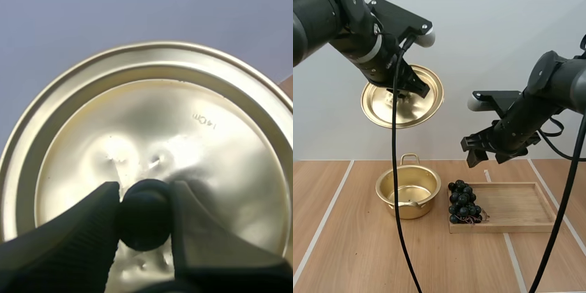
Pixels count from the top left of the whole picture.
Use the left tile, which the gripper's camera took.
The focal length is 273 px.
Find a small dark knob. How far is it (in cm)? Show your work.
Location: (144, 212)
Edge pixels: (144, 180), (144, 251)
Size in the image = 251 - 180 = 71 px
Actual size: about 3.1 cm
Depth = focal length * actual size / size in the image = 273 * 3.1 / 71 = 11.9 cm
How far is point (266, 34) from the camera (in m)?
0.41
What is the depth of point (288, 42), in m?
0.45
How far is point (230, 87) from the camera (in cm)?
13.9
